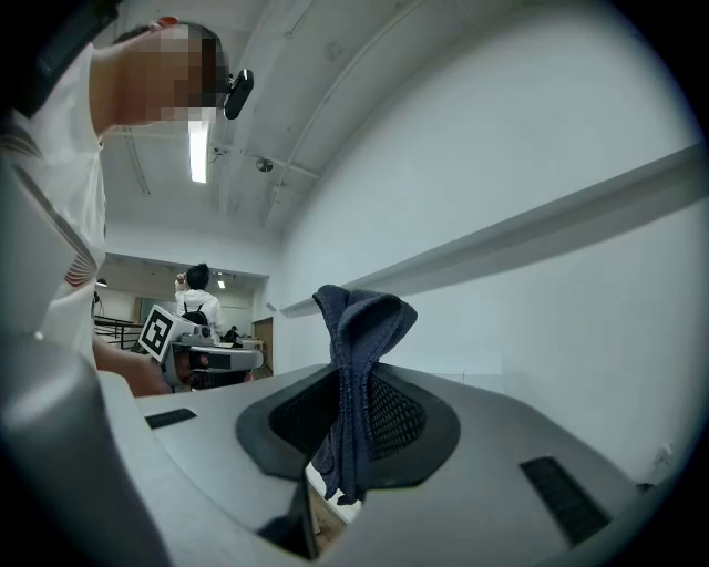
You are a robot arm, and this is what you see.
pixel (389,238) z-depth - 96.0 centimeters
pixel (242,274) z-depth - 271.0 centimeters
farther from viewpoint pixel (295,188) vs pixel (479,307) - pixel (295,188)
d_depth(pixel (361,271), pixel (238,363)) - 94.8 centimeters
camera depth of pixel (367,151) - 125.2 centimeters
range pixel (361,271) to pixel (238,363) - 98.4 centimeters
